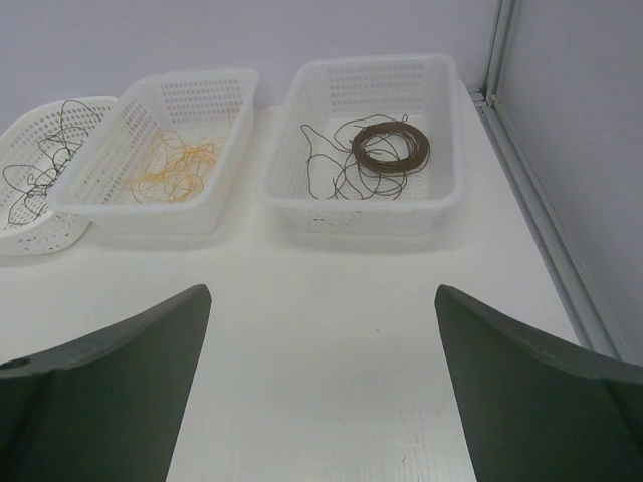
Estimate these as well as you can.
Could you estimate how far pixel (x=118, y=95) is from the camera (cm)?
78.8 cm
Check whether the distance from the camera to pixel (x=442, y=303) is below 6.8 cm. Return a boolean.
false
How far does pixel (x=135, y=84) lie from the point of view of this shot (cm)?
74.5 cm
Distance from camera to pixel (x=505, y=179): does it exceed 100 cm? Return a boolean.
false
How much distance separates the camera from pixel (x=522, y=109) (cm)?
66.9 cm
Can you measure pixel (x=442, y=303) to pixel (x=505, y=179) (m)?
0.531 m
